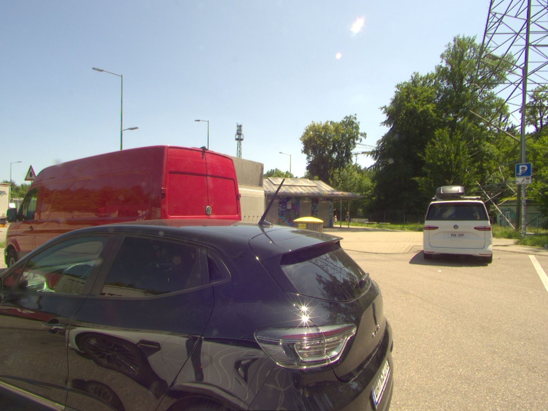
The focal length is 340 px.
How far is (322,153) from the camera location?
214 ft

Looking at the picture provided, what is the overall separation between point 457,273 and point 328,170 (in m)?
62.6

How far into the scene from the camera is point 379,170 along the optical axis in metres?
55.0

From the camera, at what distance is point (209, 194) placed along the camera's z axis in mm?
5536

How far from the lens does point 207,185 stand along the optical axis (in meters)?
5.54

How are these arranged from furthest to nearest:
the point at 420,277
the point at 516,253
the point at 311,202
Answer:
1. the point at 311,202
2. the point at 516,253
3. the point at 420,277

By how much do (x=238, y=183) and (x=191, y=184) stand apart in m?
1.15

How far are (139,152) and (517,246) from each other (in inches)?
650

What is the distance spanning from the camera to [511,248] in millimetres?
14436

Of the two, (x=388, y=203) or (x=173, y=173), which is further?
(x=388, y=203)

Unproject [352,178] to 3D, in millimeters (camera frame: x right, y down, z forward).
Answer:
(11450, -3848, 49787)

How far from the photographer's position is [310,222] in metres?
20.8

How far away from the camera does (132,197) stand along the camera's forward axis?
17.2 feet

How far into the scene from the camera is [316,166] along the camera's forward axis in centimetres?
6532

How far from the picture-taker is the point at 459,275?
8.29 meters

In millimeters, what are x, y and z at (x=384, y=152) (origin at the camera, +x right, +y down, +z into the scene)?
(16729, -7735, 51788)

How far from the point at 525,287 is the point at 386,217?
51.2 metres

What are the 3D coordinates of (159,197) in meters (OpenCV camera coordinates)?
(-1.67, -0.11, 4.87)

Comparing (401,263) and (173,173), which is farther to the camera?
(401,263)

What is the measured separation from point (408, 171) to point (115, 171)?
160 feet

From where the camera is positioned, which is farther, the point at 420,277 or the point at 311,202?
the point at 311,202

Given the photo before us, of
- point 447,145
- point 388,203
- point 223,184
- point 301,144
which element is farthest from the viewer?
point 301,144

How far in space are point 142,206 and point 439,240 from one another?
8.80 metres
